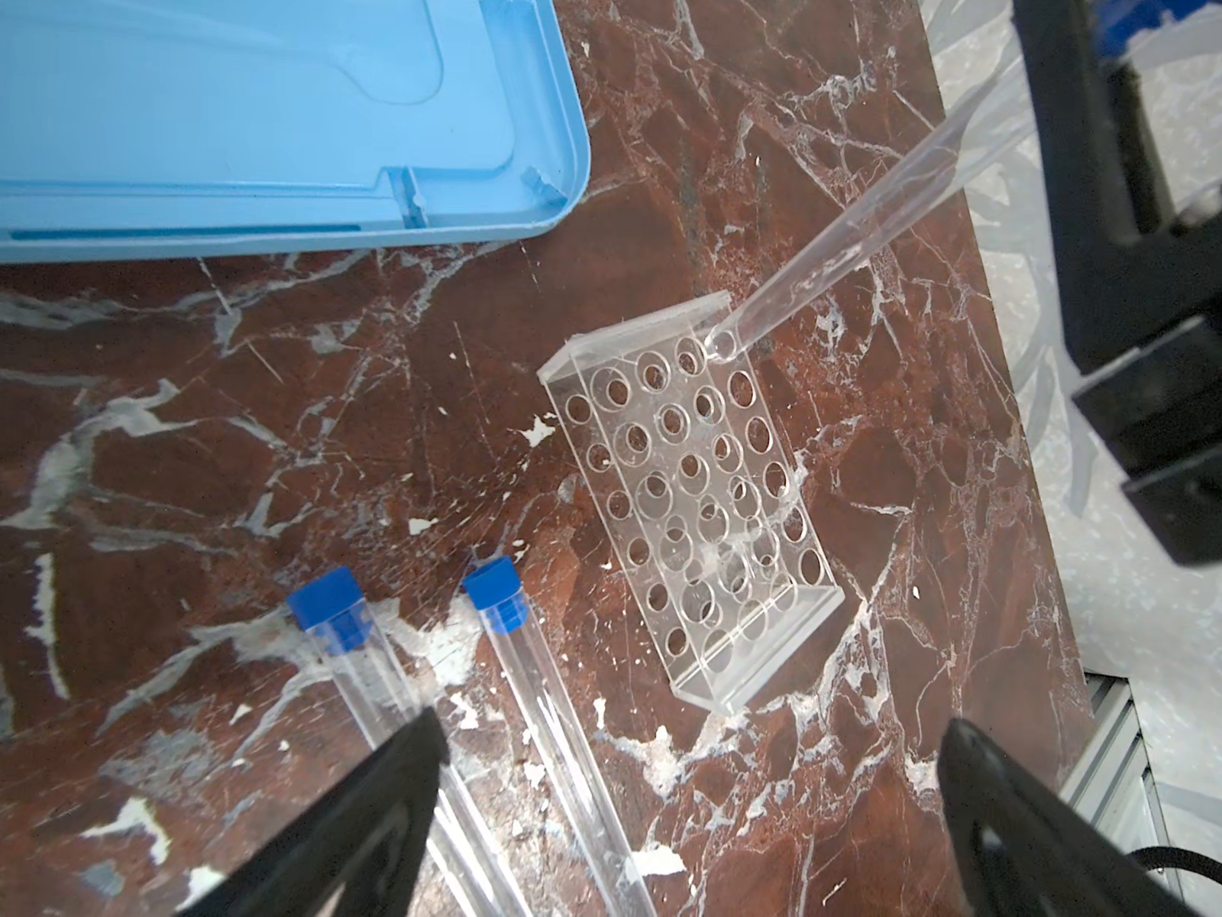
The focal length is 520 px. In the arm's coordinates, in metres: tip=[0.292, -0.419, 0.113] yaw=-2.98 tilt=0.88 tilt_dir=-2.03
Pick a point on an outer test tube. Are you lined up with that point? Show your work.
Outer test tube: pixel (330, 609)
Going straight down, the gripper lands at: (515, 675)
Offset right in the picture: about -0.053 m
Offset up in the picture: about 0.022 m
Picture right, in the arm's axes = (cos(yaw), sin(yaw)) = (cos(-2.98), sin(-2.98)) = (-0.987, -0.161)
Picture up, in the arm's axes = (-sin(yaw), cos(yaw)) = (0.161, -0.987)
Move = offset right * picture right + offset up * picture up = -0.053 * (-0.987, -0.161) + 0.022 * (0.161, -0.987) = (0.056, -0.013) m
New position = tip + move = (0.292, -0.419) + (0.056, -0.013) = (0.348, -0.432) m
Distance to move = sqrt(0.056^2 + (-0.013)^2) = 0.057 m
Lined up (within 0.02 m)? 0.057 >= 0.02, so no
